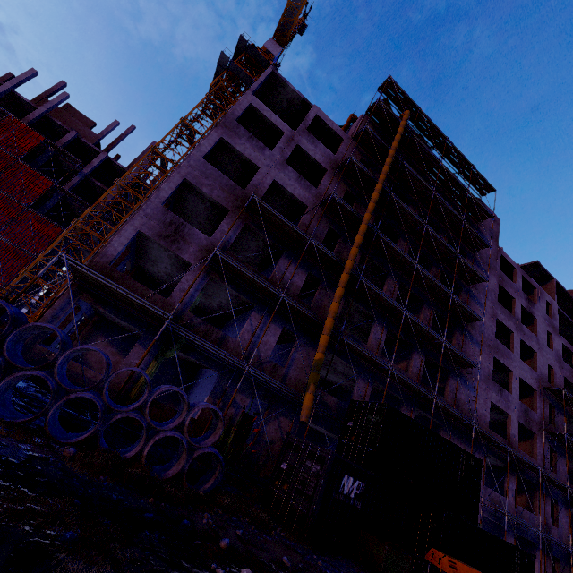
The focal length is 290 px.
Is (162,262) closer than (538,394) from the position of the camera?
Yes

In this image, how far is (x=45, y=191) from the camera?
3447 cm

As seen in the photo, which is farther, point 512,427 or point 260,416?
point 512,427

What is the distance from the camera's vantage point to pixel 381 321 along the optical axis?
65.2 feet

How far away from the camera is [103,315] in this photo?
1756 cm

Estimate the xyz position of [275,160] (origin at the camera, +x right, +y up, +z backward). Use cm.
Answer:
(-74, 834, -1900)

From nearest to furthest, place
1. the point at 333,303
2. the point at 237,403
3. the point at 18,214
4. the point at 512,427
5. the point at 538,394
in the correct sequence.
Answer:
the point at 237,403 → the point at 333,303 → the point at 512,427 → the point at 538,394 → the point at 18,214

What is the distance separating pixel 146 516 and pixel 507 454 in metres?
26.7

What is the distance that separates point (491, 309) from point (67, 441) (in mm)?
31797

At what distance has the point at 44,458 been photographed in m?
5.76

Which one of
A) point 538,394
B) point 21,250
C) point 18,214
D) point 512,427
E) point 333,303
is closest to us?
point 333,303

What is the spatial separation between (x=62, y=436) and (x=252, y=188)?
1467 centimetres

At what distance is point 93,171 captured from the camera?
40031 millimetres

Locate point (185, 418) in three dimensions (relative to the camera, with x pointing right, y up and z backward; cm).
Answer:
(-304, -399, -865)

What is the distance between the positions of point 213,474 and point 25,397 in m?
6.24

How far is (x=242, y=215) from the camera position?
16750mm

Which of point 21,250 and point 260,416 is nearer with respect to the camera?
point 260,416

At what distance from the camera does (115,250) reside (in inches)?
516

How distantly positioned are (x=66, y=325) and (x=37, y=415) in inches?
363

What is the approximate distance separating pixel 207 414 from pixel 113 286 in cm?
717

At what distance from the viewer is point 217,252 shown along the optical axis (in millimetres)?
13617

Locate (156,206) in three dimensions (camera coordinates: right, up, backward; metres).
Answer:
(-6.60, 4.06, -14.51)

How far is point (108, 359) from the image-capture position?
8.05 m
